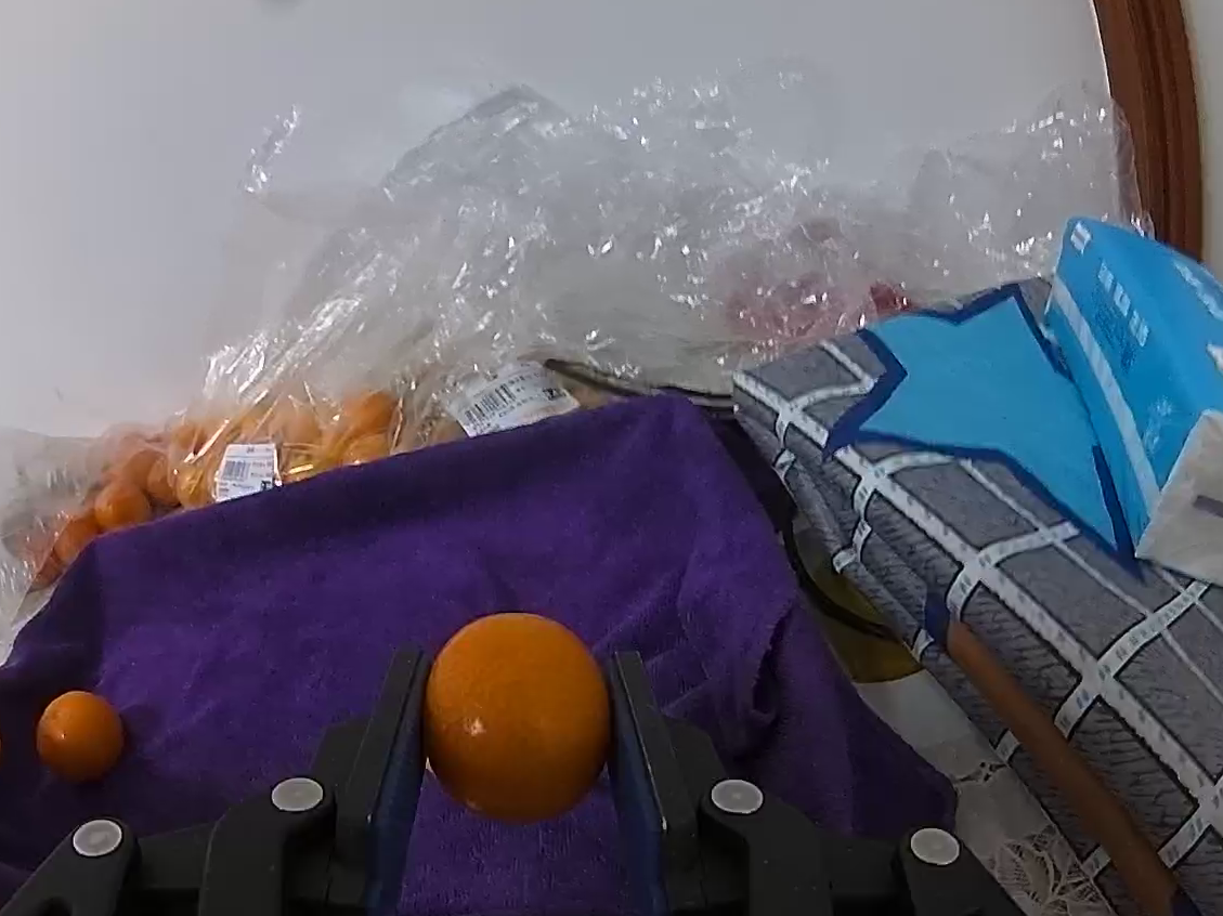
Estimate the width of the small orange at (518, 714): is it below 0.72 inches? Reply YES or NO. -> NO
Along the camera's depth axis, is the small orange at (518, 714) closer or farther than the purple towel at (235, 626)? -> closer
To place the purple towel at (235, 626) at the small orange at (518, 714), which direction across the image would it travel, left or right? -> right
